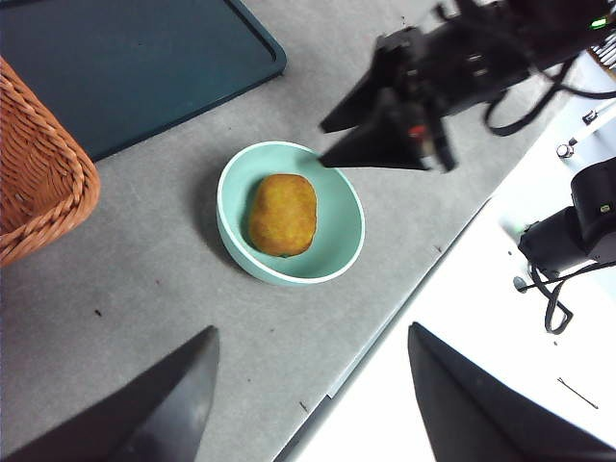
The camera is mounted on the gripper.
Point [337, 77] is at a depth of 0.505 meters.
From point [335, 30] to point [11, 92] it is 0.383 meters.
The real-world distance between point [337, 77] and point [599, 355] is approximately 0.431 meters.
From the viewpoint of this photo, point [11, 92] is 0.267 meters away.
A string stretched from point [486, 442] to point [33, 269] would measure 0.299 meters.
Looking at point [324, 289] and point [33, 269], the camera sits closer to point [33, 269].
